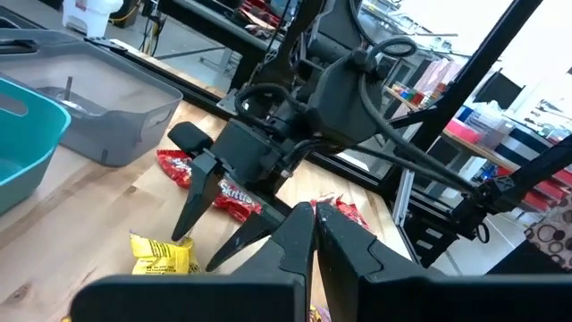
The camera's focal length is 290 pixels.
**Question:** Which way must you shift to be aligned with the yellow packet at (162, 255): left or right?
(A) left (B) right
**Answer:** A

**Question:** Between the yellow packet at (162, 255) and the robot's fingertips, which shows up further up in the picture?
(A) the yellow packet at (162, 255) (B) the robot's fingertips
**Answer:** B

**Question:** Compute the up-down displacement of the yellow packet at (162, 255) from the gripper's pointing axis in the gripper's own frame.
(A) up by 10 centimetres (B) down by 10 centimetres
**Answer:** B

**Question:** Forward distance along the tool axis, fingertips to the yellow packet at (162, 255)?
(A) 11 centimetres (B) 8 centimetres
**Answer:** A

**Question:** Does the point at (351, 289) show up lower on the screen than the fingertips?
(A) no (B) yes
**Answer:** B

